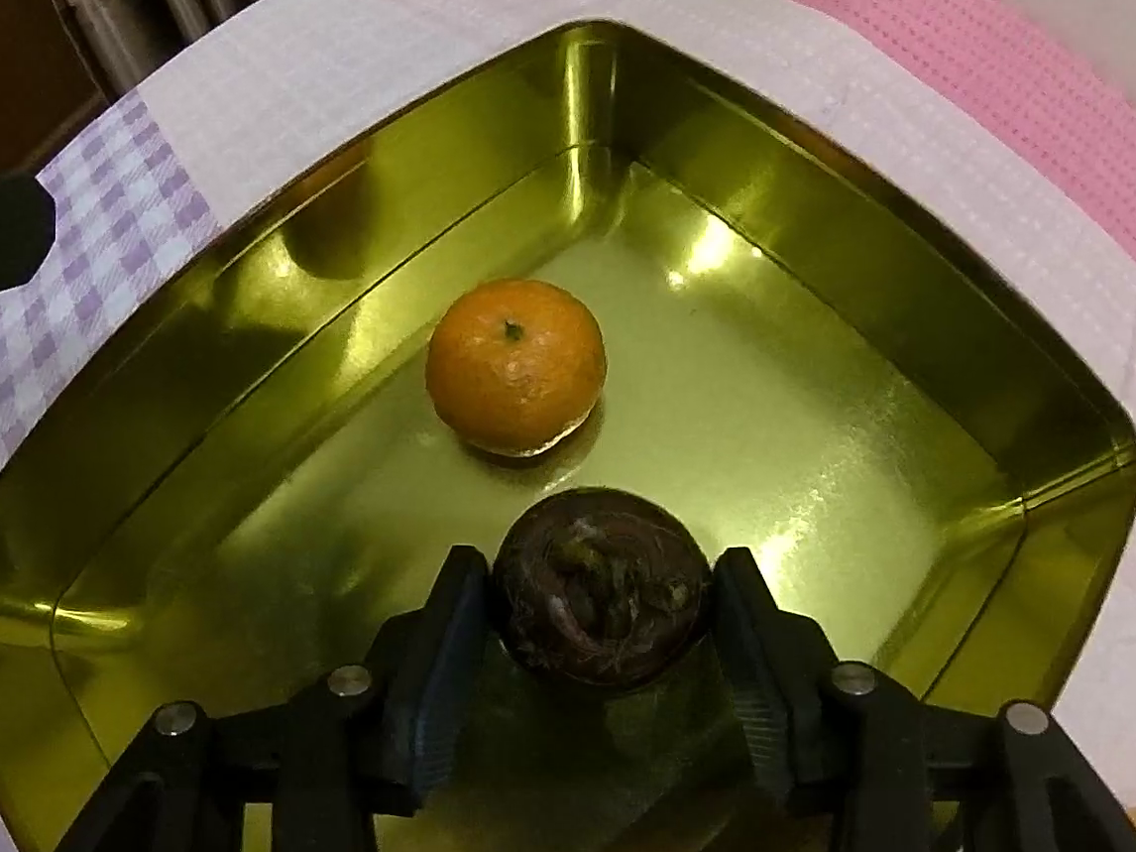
1. width of the dark brown round fruit @ 600,582?
approximately 3.9 cm
2. Could you tell me how far apart the gold tin tray @ 831,390 and the dark brown round fruit @ 600,582 really are?
approximately 8.0 cm
